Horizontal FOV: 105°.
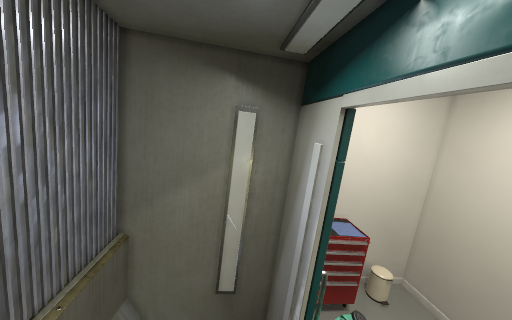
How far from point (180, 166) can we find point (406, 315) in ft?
10.505

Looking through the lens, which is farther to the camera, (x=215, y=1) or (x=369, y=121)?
(x=369, y=121)

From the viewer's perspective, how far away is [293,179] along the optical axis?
3.420 ft

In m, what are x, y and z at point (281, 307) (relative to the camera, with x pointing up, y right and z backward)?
(-0.759, 0.131, -1.016)

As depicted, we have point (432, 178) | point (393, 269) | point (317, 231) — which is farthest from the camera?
point (393, 269)

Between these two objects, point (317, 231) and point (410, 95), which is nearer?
point (410, 95)

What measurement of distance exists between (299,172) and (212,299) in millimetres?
939

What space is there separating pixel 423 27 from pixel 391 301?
336.5cm

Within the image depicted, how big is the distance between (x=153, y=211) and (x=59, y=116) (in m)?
0.601

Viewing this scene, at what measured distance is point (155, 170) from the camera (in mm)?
1012

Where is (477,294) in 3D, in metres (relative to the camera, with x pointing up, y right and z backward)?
(-1.421, 2.340, -2.086)

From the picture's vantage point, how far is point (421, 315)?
95.53 inches

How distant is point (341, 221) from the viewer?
2.529m

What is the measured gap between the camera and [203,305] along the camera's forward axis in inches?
46.82

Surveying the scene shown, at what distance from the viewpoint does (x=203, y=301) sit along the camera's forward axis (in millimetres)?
1184

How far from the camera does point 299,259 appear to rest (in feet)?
2.736

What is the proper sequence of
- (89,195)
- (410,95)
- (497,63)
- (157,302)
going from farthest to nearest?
(157,302)
(89,195)
(410,95)
(497,63)

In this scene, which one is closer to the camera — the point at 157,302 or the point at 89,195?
the point at 89,195

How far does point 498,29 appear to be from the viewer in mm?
280

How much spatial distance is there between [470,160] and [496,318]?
5.197 ft

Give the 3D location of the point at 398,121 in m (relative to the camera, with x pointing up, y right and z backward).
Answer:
(0.482, 1.785, -2.474)

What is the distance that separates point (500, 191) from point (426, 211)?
0.809 m

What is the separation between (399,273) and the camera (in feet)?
9.564
